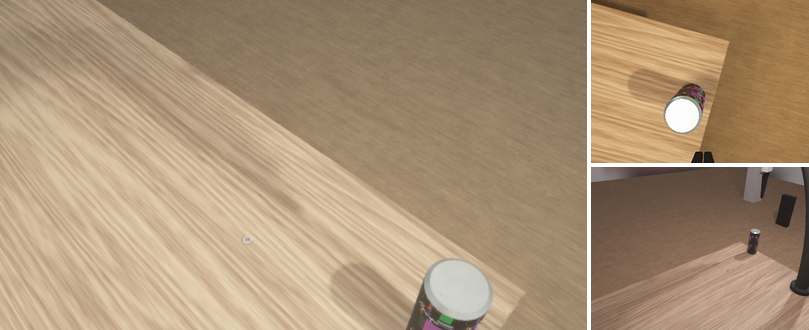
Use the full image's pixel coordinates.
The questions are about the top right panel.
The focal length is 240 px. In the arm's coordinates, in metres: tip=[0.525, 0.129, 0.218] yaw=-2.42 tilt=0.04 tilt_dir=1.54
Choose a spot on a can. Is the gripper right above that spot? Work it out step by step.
Can: pixel (685, 109)
Spot straight below the gripper: (710, 90)
Error right in the picture ≈ -0.032 m
Error up in the picture ≈ -0.005 m
Picture right, in the arm's axes = (cos(yaw), sin(yaw)) = (cos(-2.42), sin(-2.42)) = (-0.751, -0.661)
Picture up, in the arm's axes = (-sin(yaw), cos(yaw)) = (0.661, -0.751)
Move = error right · picture right + error up · picture up = -0.032 · (-0.751, -0.661) + (-0.005) · (0.661, -0.751) = (0.021, 0.025) m
Target = tip + move = (0.525, 0.129) + (0.021, 0.025) = (0.546, 0.154) m
Distance to move = √(0.021² + 0.025²) = 0.033 m
Lined up (within 0.02 m)? 0.033 ≥ 0.02, so no
